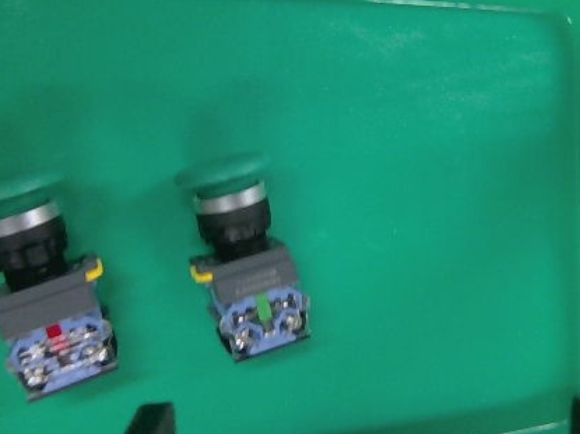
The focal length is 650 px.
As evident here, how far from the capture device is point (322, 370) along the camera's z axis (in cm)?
29.8

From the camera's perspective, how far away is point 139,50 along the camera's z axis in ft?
0.872

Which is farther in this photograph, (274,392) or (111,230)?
(274,392)

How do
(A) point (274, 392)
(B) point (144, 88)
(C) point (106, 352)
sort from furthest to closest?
(A) point (274, 392) > (B) point (144, 88) > (C) point (106, 352)

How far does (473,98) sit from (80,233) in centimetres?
19.0

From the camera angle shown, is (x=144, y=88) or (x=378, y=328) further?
(x=378, y=328)

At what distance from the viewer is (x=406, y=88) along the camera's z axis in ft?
0.980

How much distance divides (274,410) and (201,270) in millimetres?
81

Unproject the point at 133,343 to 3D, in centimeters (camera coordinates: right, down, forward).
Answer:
(-6.5, 5.3, 27.6)

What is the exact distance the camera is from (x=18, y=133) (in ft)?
0.843

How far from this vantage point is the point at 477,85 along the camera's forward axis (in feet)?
1.013

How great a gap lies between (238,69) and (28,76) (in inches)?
3.26

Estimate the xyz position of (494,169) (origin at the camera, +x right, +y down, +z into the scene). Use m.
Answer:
(0.101, -0.023, 0.315)

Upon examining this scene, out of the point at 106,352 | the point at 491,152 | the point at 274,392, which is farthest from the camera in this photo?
the point at 491,152

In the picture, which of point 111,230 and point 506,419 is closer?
point 111,230

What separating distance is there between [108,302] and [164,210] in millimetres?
44

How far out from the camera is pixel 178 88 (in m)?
0.271

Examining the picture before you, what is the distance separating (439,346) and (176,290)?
0.129m

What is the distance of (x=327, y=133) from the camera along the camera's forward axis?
290 mm

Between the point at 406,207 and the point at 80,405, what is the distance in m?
0.164

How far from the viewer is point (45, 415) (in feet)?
0.882

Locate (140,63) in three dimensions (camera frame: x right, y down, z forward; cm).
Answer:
(-6.1, -6.3, 26.6)

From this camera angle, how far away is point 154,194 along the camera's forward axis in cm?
27.3
